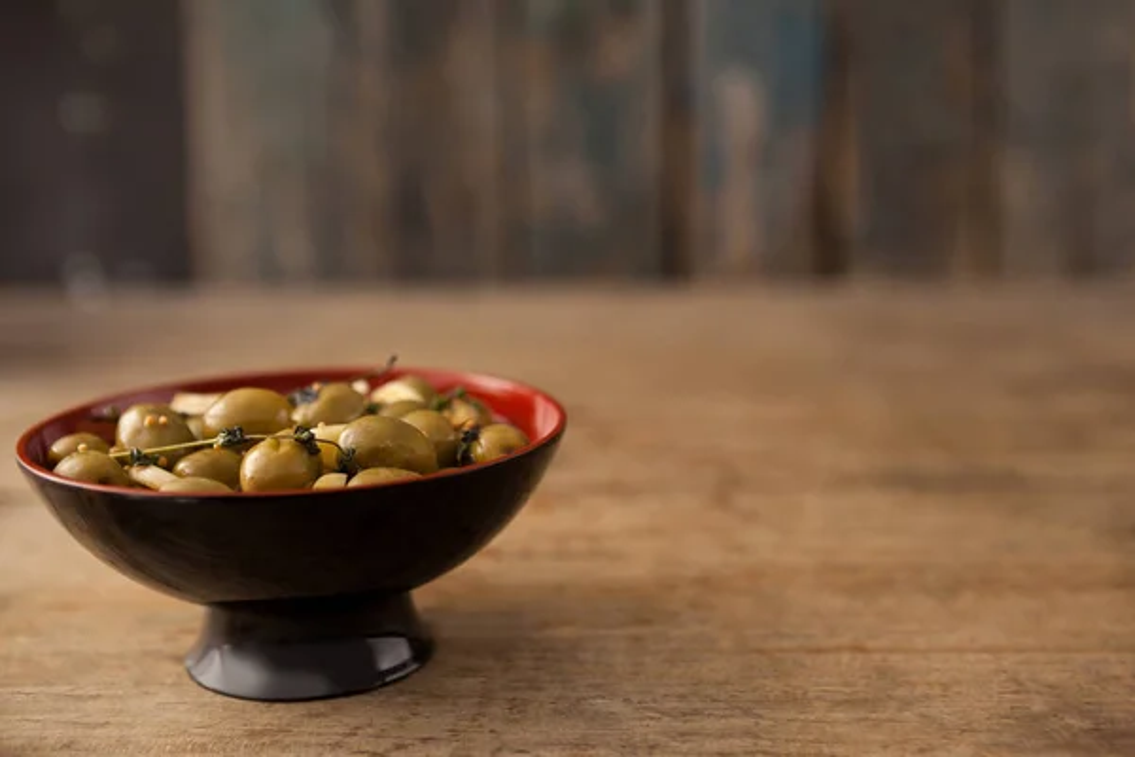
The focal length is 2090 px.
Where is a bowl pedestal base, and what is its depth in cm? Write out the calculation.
Pixel: (309, 648)
Edges: (186, 657), (430, 638)
Apparent size = √((430 − 186)² + (657 − 638)²) = 245 px
True size ≈ 5.9 cm
Depth = focal length × true size ÷ apparent size = 2090 × 5.9 ÷ 245 = 50.3 cm
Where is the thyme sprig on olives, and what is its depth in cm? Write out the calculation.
Pixel: (227, 443)
Edges: (110, 453), (352, 451)
Apparent size = √((352 − 110)² + (453 − 451)²) = 242 px
True size ≈ 5.7 cm
Depth = focal length × true size ÷ apparent size = 2090 × 5.7 ÷ 242 = 49.2 cm
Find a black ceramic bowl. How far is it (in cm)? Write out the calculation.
Pixel: (301, 545)
Edges: (93, 553), (513, 515)
Apparent size = √((513 − 93)² + (553 − 515)²) = 422 px
True size ≈ 9.7 cm
Depth = focal length × true size ÷ apparent size = 2090 × 9.7 ÷ 422 = 48.0 cm
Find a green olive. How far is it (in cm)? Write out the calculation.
Pixel: (388, 445)
Edges: (343, 432), (436, 458)
Apparent size = √((436 − 343)² + (458 − 432)²) = 97 px
True size ≈ 2.3 cm
Depth = focal length × true size ÷ apparent size = 2090 × 2.3 ÷ 97 = 49.6 cm
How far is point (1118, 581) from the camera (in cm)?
58.0
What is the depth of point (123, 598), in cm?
57.8
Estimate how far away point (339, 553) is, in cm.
47.2
